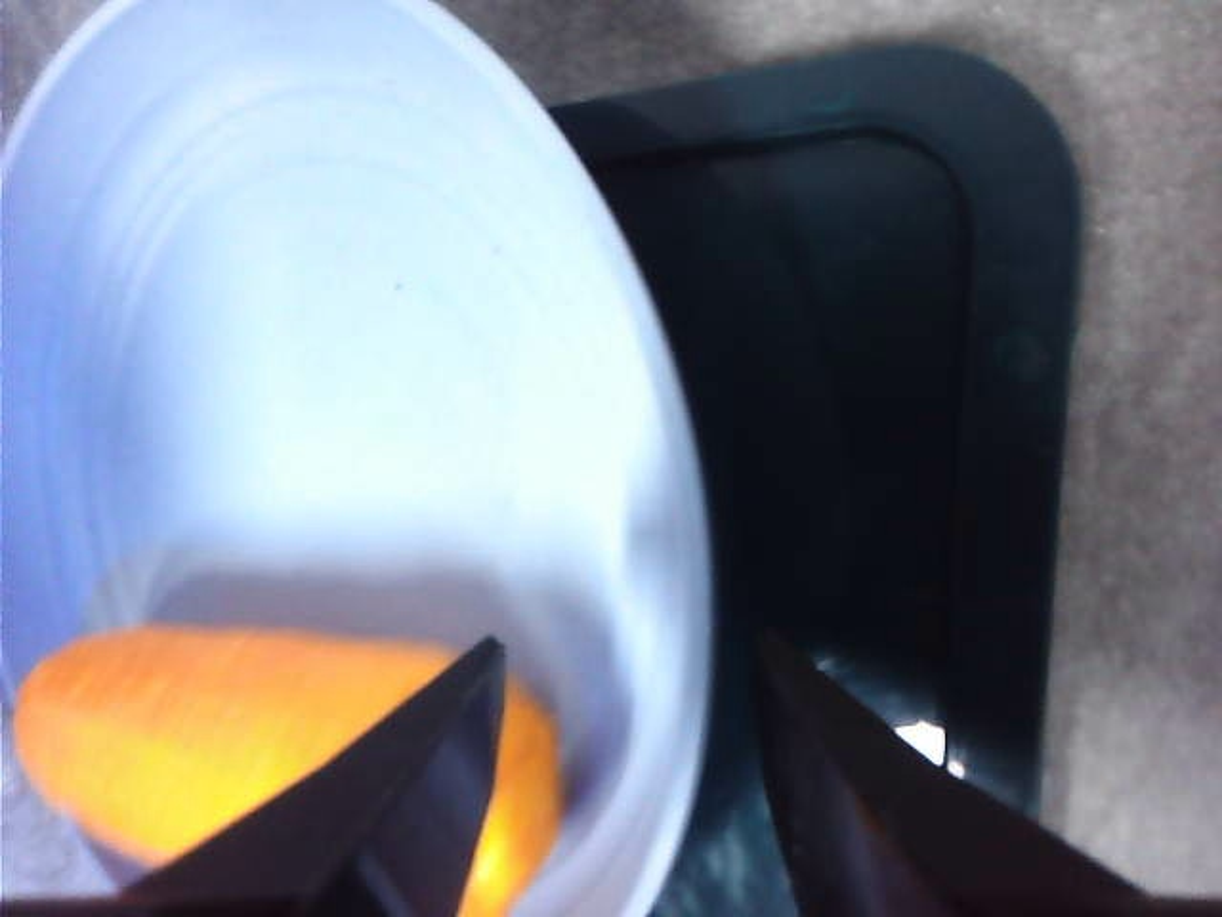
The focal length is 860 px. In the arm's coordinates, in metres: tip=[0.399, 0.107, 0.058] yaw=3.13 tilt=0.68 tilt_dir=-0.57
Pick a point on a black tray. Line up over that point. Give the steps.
Black tray: at (850, 224)
Spot straight below the gripper: (673, 647)
Error right in the picture ≈ 0.023 m
Error up in the picture ≈ 0.063 m
Picture right, in the arm's axes = (cos(yaw), sin(yaw)) = (cos(3.13), sin(3.13)) = (-1.000, 0.012)
Picture up, in the arm's axes = (-sin(yaw), cos(yaw)) = (-0.012, -1.000)
Move = error right × picture right + error up × picture up = 0.023 × (-1.000, 0.012) + 0.063 × (-0.012, -1.000) = (-0.024, -0.063) m
New position = tip + move = (0.399, 0.107) + (-0.024, -0.063) = (0.375, 0.044) m
Length of the move = √((-0.024)² + (-0.063)²) = 0.067 m
Lined up already (within 0.02 m)? 0.067 ≥ 0.02, so no
